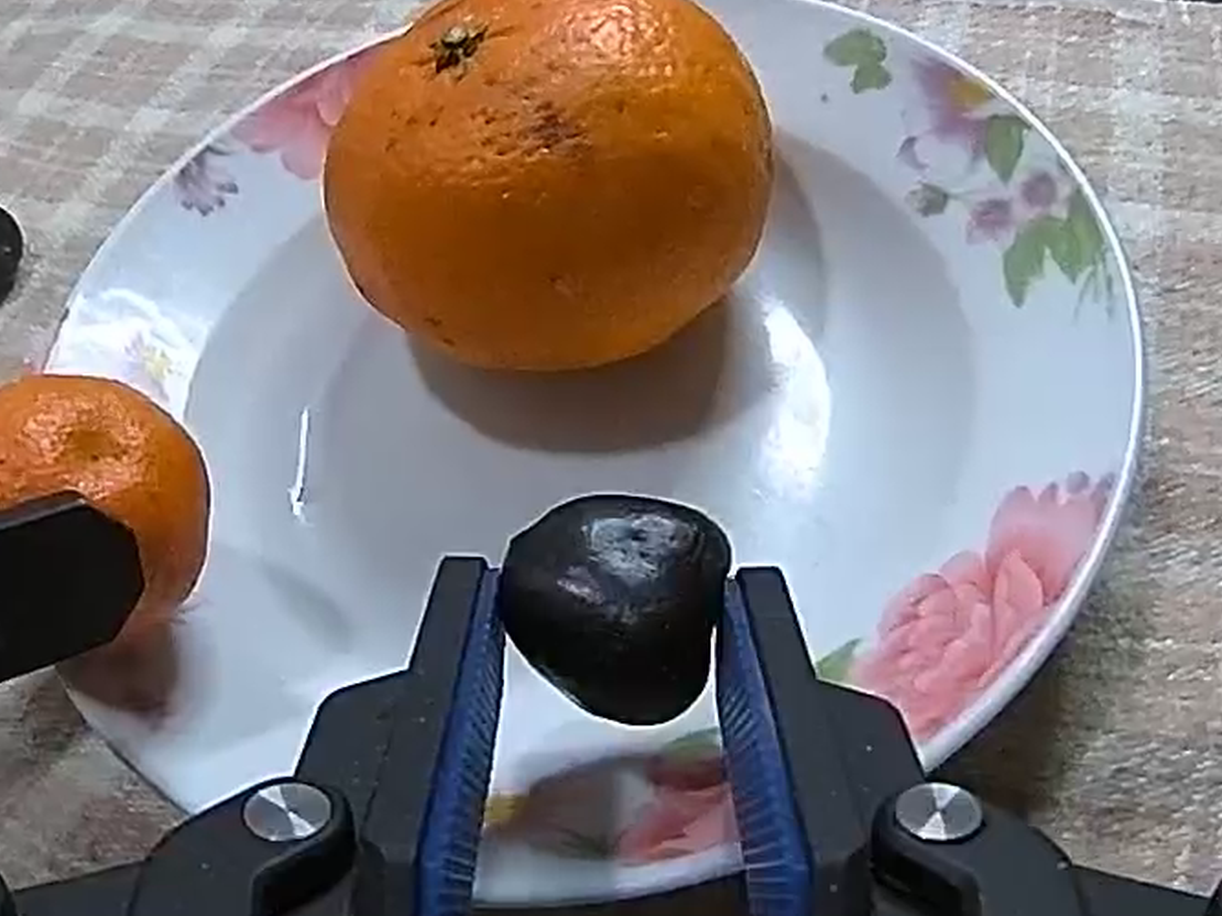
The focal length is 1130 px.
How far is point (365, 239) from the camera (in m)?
0.170
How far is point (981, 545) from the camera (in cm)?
14.0
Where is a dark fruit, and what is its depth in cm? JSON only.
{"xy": [618, 609], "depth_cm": 11.2}
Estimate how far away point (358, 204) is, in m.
0.169
